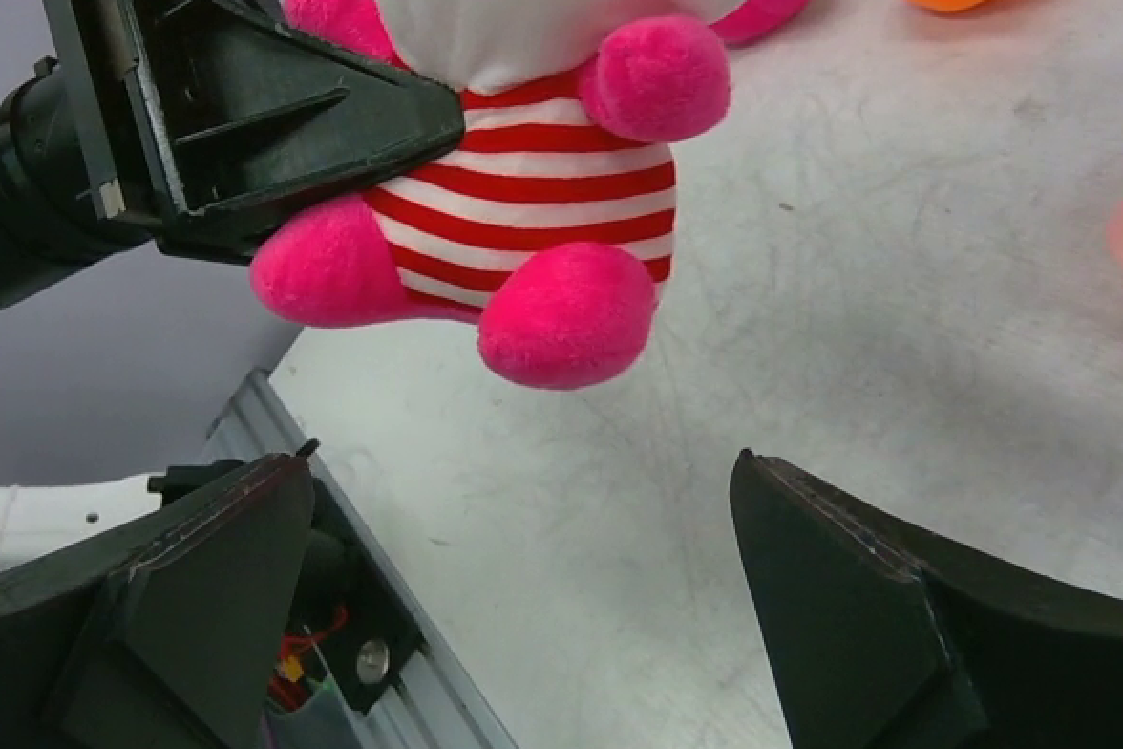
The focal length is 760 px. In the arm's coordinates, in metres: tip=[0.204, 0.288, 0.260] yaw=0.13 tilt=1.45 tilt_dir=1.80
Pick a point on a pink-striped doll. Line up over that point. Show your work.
Pink-striped doll: at (566, 20)
Spot straight below the gripper: (883, 653)
Error right in the image ~ 0.035 m, after correcting for the viewing angle (in raw pixels, the point is left of the landing spot)
Error up in the image ~ 0.082 m
Image right, in the arm's axes = (cos(yaw), sin(yaw)) = (cos(0.13), sin(0.13)) = (0.992, 0.130)
Image up, in the arm's axes = (-sin(yaw), cos(yaw)) = (-0.130, 0.992)
Move = error right * image right + error up * image up = 0.035 * (0.992, 0.130) + 0.082 * (-0.130, 0.992) = (0.024, 0.086) m
New position = tip + move = (0.204, 0.288) + (0.024, 0.086) = (0.228, 0.374) m
Distance to move = sqrt(0.024**2 + 0.086**2) = 0.089 m
Lined up to begin with (within 0.02 m)? 0.089 >= 0.02, so no
